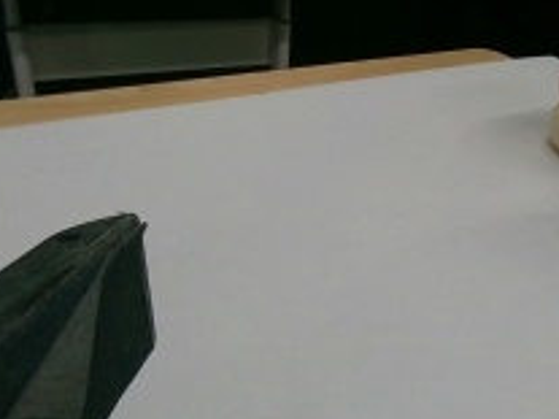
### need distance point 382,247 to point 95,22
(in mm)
roughly 1553 mm

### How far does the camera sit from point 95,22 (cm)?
roughly 167.7 cm

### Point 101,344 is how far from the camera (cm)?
roughly 7.9 cm

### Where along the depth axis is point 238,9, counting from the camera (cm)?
roughly 180.8 cm

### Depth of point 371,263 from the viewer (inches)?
roughly 12.0 in

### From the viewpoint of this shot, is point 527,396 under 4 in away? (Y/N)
N

